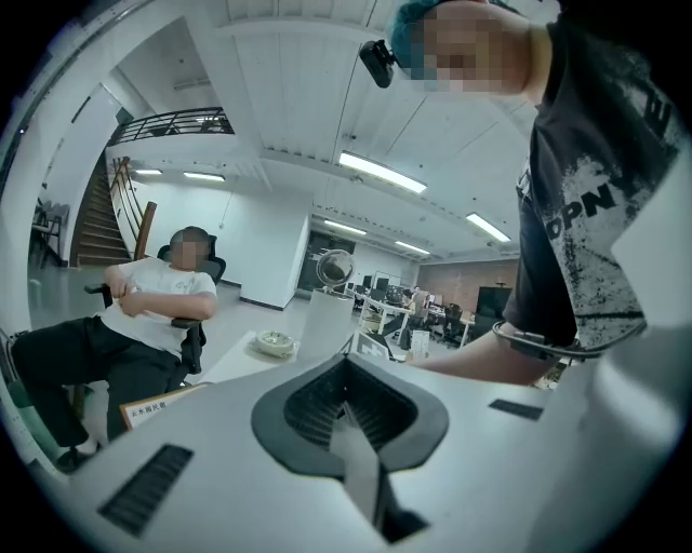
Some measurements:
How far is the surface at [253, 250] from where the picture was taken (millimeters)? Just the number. 3403
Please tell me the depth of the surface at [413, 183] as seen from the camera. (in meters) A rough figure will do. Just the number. 1.87
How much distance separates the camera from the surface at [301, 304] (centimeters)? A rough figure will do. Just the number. 456
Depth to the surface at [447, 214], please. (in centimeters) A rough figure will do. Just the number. 289
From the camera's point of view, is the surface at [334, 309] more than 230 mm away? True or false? True
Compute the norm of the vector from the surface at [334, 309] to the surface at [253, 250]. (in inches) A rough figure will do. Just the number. 143
